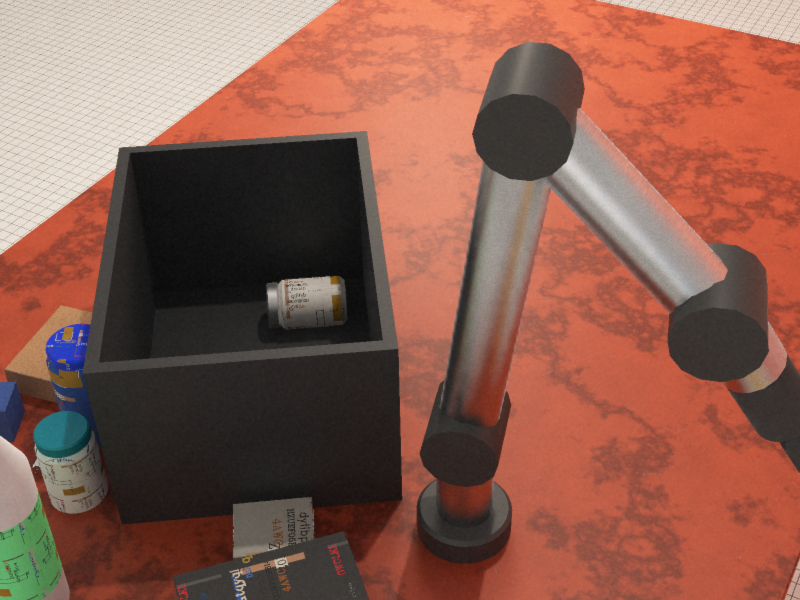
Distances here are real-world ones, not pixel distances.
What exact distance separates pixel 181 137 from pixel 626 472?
3.036 feet

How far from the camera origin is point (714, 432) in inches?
52.76

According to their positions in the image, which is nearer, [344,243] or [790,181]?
[344,243]

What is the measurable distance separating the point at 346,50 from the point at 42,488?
1046 millimetres

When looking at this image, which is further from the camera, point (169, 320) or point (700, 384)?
point (169, 320)

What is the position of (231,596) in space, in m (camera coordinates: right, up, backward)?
(-0.158, -0.278, -1.102)

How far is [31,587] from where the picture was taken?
1.11 m

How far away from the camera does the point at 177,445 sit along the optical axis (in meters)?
1.19

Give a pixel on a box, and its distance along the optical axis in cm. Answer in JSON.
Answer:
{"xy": [271, 525], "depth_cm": 121.1}

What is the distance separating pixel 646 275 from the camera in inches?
35.88

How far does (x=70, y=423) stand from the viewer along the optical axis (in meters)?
1.23

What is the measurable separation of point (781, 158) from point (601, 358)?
0.55 m

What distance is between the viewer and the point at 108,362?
112.3 cm

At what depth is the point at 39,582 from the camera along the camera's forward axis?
1.12 metres

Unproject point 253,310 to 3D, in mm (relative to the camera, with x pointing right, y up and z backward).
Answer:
(-189, -14, -1516)

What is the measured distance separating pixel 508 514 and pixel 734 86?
1028 mm

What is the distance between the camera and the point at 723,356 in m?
0.91

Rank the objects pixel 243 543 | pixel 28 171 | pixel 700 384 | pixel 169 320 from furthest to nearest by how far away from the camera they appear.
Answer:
pixel 28 171, pixel 169 320, pixel 700 384, pixel 243 543
